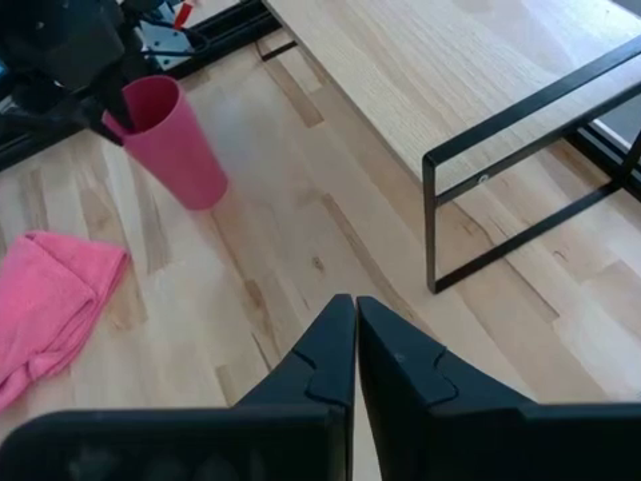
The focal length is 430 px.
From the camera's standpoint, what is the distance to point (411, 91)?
0.30 meters

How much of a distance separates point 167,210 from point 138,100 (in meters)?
0.14

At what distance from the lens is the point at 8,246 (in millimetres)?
520

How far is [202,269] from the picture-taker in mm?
449

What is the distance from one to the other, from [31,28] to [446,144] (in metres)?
0.26

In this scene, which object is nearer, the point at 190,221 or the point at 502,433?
the point at 502,433

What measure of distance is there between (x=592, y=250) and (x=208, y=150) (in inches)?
14.67

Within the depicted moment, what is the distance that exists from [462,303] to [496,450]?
1.151 feet

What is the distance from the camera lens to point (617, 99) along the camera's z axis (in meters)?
0.27

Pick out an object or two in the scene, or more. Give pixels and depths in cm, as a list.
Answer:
- tall pink-red tumbler (179, 148): 40.0 cm

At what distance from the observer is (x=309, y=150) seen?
500 millimetres

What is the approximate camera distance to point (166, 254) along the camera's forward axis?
0.47 metres

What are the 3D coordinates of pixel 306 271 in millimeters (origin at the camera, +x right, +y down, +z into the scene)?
(-14, 30, 423)

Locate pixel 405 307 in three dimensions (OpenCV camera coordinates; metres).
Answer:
(0.075, 0.060, 0.386)

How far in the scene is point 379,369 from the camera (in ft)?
0.27

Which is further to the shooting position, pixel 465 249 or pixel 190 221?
pixel 190 221

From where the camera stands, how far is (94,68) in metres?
0.29

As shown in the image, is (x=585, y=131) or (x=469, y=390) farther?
(x=585, y=131)
